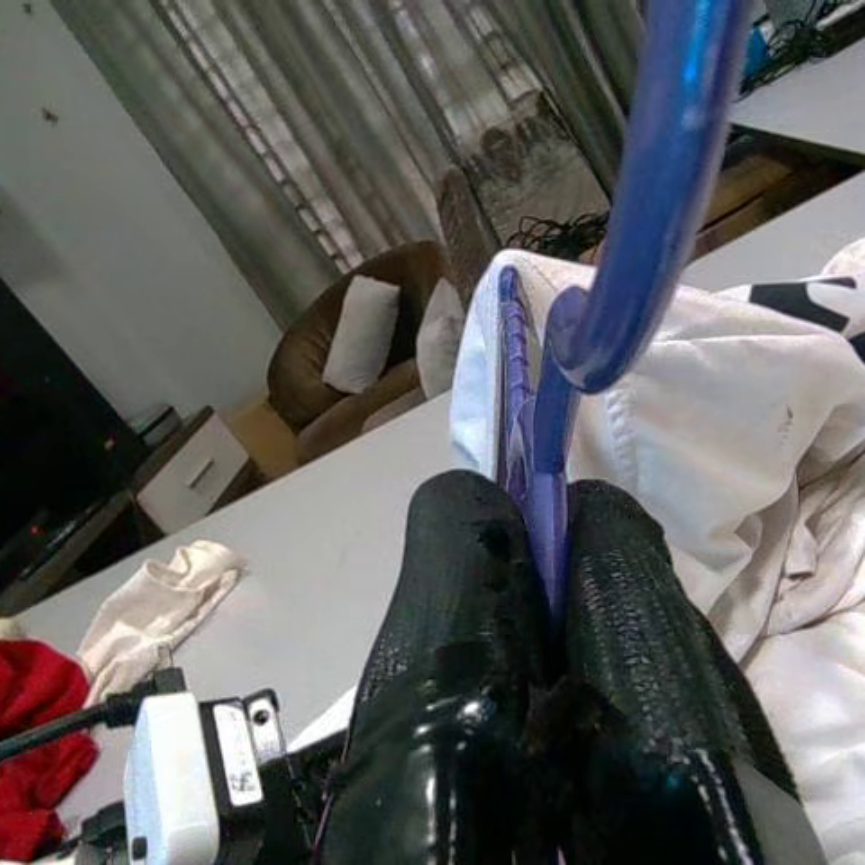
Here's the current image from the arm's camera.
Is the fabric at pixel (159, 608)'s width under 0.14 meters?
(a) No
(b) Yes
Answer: b
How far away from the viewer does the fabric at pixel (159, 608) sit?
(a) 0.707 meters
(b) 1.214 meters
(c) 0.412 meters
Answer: a
